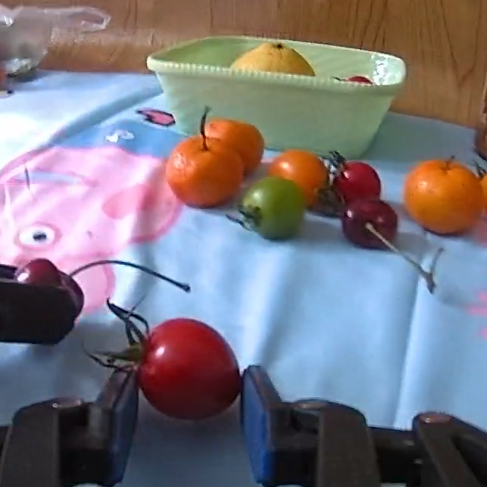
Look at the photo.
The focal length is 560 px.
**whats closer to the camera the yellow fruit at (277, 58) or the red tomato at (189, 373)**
red tomato

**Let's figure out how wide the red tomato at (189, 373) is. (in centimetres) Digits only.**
2.4

